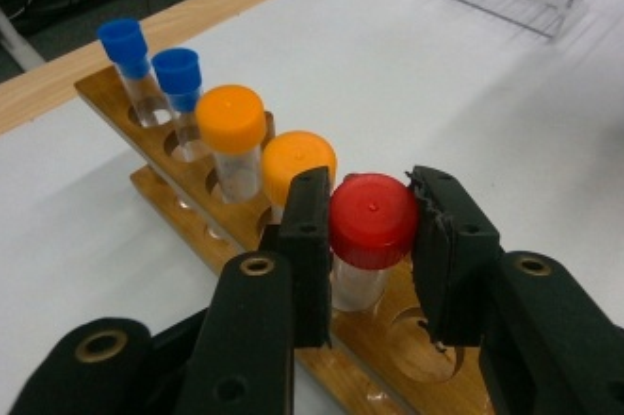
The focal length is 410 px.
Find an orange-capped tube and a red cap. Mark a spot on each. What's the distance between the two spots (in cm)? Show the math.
Orange-capped tube: pixel (300, 151), depth ≈ 9.8 cm
Red cap: pixel (372, 204), depth ≈ 8.5 cm
Offset in the image plane ≈ 2.0 cm
Depth offset = 9.8 - 8.5 = 1.3 cm
Total distance = √(offset in the image plane² + depth offset²) = √(2.0² + 1.3²) = 2.4 cm
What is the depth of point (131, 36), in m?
0.16
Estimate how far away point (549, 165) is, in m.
0.28
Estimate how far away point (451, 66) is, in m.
0.34
